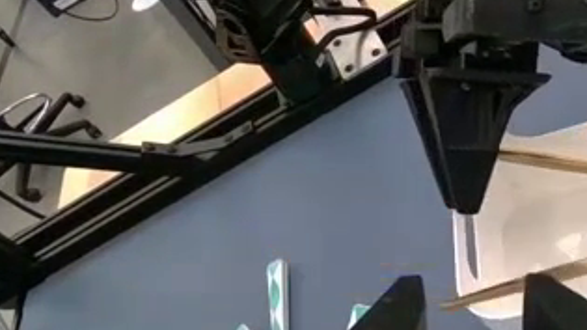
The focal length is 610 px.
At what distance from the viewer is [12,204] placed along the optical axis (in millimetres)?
2675

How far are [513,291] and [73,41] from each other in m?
3.85

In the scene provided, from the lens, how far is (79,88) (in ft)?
10.78

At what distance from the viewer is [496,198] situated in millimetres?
382

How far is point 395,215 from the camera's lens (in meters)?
0.46

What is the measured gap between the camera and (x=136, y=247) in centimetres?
62.9

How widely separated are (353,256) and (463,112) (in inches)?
7.95

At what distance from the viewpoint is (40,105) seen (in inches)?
129.95

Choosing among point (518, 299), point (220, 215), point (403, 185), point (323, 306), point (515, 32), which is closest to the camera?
point (515, 32)

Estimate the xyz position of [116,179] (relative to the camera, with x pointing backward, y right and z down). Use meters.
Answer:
(-0.692, -0.185, 0.018)

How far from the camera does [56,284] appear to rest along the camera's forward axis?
0.66 meters

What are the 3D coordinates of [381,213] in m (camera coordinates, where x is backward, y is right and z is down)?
(-0.473, 0.070, 0.039)

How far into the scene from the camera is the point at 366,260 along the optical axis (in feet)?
1.48

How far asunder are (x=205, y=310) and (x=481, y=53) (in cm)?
33.6

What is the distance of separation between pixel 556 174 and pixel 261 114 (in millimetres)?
344

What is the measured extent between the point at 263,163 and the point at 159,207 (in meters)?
0.12

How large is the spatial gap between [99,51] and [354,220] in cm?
326.2

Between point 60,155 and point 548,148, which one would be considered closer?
point 548,148

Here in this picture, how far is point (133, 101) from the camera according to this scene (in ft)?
9.33

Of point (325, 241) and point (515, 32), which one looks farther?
point (325, 241)

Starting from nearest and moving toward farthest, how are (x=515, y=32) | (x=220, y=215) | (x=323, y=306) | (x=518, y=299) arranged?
(x=515, y=32)
(x=518, y=299)
(x=323, y=306)
(x=220, y=215)

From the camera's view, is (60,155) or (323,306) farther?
(60,155)

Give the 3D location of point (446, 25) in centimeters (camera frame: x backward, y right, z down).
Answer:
(-25.0, 6.4, -5.9)
